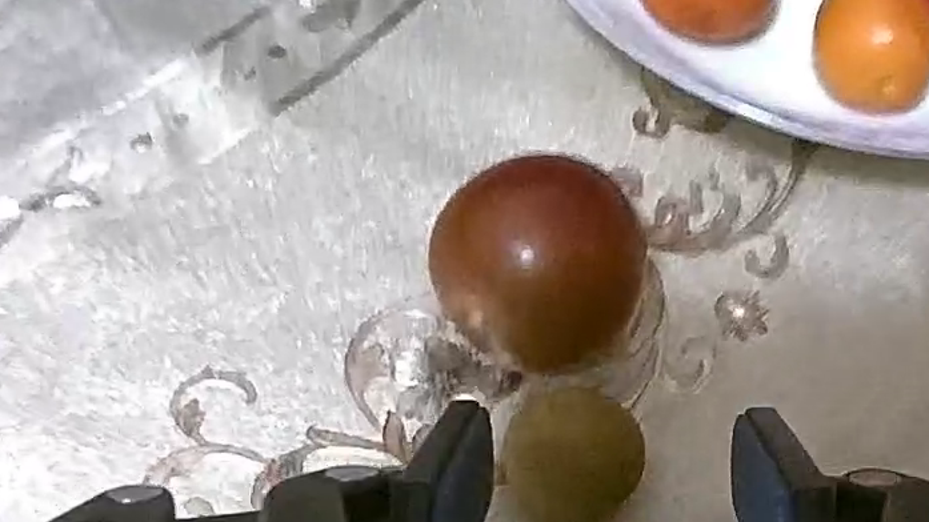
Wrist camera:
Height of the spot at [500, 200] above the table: 3.5 centimetres
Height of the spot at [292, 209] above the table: 0.0 centimetres
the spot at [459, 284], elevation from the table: 2.6 centimetres
